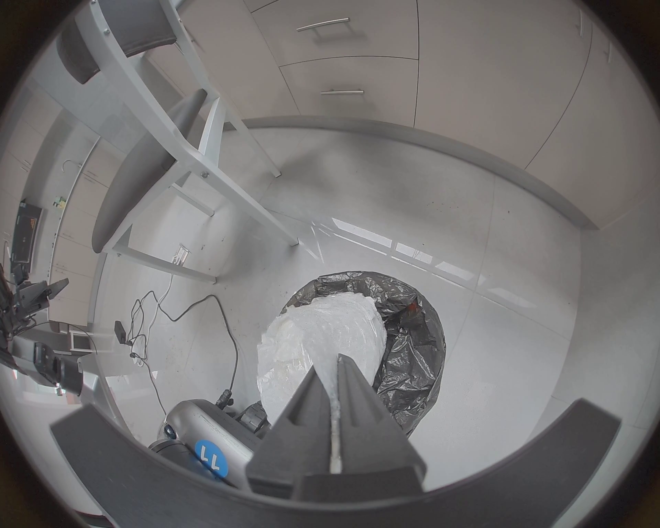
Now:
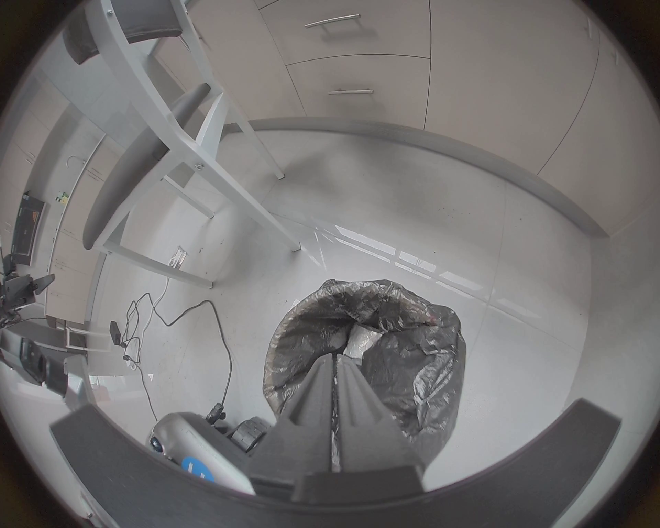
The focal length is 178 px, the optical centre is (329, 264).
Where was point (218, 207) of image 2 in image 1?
[217, 205]
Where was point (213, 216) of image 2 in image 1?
[213, 214]
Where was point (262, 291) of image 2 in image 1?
[263, 284]
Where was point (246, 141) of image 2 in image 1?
[241, 140]
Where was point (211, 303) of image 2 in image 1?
[215, 297]
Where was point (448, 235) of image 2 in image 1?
[437, 228]
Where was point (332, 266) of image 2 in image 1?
[330, 259]
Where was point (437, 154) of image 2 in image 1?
[428, 150]
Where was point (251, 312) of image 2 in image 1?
[254, 304]
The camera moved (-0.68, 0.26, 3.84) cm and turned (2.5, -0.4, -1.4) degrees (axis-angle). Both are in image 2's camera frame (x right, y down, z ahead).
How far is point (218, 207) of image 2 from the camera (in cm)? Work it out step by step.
Match in image 1: (217, 205)
Lens distortion: too large to triangulate
Depth by eye ~ 71.8 cm
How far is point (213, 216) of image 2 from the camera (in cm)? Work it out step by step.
Match in image 1: (213, 214)
Lens distortion: too large to triangulate
Depth by eye ~ 70.6 cm
